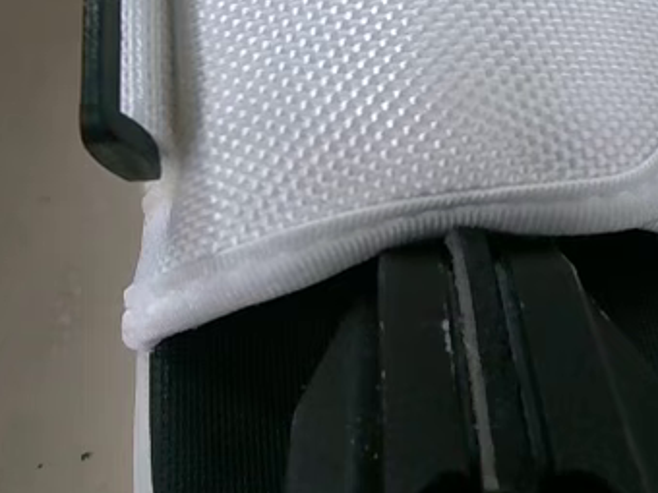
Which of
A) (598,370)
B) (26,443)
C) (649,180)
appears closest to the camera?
(598,370)

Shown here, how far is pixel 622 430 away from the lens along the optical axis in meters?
0.06

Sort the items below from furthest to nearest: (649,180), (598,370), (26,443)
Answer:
1. (26,443)
2. (649,180)
3. (598,370)

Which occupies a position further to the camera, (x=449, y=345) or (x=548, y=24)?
(x=548, y=24)

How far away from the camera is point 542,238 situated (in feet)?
0.26

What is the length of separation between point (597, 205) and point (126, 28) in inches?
2.29

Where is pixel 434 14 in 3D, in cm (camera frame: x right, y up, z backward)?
(1.3, 2.7, -8.6)

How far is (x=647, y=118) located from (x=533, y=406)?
45 millimetres

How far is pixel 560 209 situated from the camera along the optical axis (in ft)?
0.26

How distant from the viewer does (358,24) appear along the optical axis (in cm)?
8.8

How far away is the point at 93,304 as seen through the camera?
0.14 m

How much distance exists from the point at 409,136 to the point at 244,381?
37 millimetres

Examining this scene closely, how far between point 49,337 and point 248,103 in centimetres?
6.8

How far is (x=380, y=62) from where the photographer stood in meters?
0.09

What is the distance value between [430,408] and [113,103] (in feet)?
0.16

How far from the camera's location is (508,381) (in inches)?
2.53

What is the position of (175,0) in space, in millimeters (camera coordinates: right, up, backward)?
(-20, 33, -100)

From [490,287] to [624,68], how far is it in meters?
0.04

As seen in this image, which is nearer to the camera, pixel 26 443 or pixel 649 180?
pixel 649 180

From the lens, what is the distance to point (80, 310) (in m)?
0.14

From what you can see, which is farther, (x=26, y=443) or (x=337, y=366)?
(x=26, y=443)

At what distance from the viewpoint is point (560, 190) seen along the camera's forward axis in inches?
3.14

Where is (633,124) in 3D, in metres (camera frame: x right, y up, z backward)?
(0.037, 0.015, -0.087)
